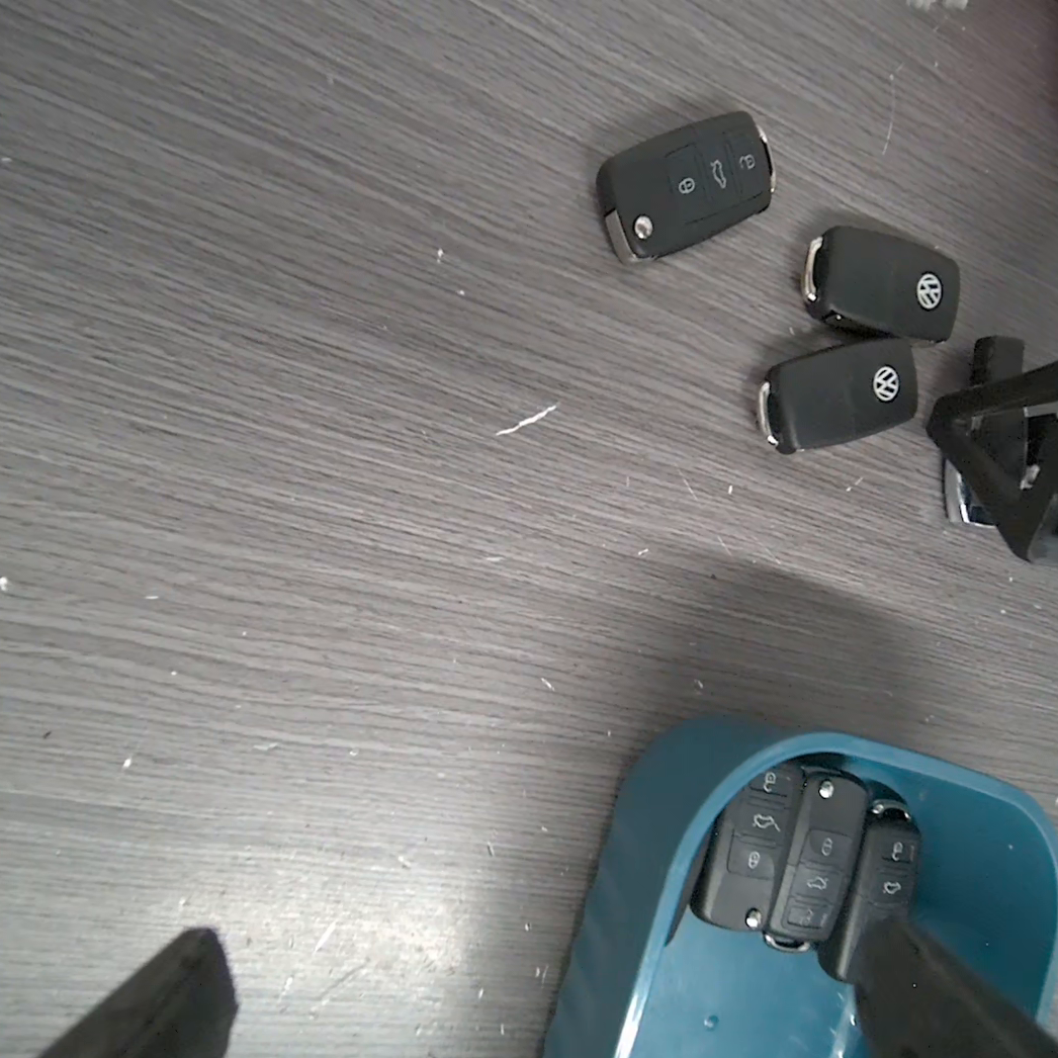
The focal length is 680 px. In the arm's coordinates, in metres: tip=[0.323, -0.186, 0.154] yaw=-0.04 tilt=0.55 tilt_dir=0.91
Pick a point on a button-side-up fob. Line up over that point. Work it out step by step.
Button-side-up fob: at (686, 183)
Spot straight below the gripper: (395, 735)
Error right in the image ≈ 0.094 m
Error up in the image ≈ 0.173 m
Image right, in the arm's axes = (cos(yaw), sin(yaw)) = (cos(-0.04), sin(-0.04)) = (0.999, -0.040)
Image up, in the arm's axes = (-sin(yaw), cos(yaw)) = (0.040, 0.999)
Move = error right × image right + error up × image up = 0.094 × (0.999, -0.040) + 0.173 × (0.040, 0.999) = (0.101, 0.169) m
Goal = tip + move = (0.323, -0.186) + (0.101, 0.169) = (0.424, -0.017) m
Distance to move = √(0.101² + 0.169²) = 0.197 m
Lined up already (within 0.02 m)? 0.197 ≥ 0.02, so no
